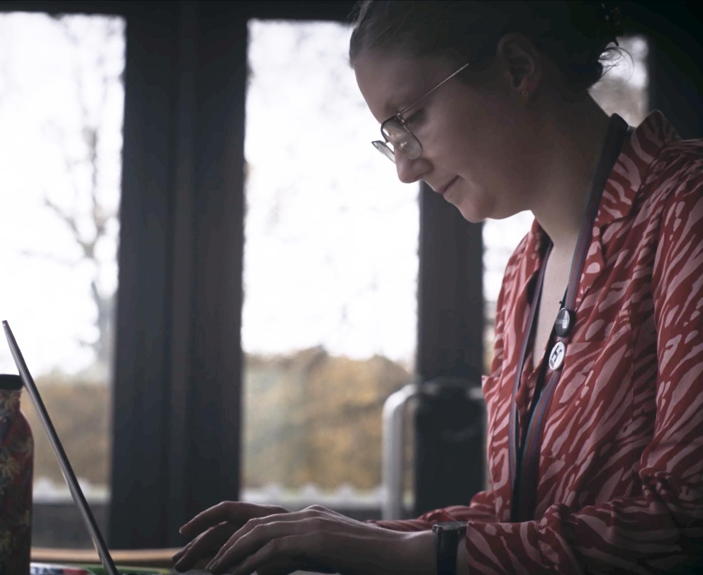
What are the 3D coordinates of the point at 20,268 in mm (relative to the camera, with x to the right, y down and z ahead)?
(-924, -52, 2061)

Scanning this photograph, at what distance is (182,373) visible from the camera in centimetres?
205

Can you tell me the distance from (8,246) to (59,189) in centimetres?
21

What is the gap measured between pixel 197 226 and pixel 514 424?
130 centimetres

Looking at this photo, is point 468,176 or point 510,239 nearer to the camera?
point 468,176

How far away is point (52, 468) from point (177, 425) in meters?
0.38

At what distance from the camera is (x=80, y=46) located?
6.98ft

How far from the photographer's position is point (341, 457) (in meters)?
2.13

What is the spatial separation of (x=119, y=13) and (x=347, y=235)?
0.92 meters

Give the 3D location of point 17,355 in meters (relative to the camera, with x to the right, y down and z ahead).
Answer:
(-0.34, 0.07, 0.75)

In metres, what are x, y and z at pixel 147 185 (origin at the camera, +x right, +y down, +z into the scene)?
(-0.58, -0.29, 2.10)

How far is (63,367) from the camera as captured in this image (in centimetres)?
207

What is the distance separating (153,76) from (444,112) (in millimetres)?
1349

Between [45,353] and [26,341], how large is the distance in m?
0.06

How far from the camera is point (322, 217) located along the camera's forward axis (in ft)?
7.04

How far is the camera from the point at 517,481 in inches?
40.1

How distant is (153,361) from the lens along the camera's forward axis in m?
2.07

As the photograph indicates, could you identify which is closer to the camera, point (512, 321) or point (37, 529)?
point (512, 321)

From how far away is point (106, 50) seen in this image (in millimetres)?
2135

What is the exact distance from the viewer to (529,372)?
107 cm

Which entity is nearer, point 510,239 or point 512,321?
point 512,321
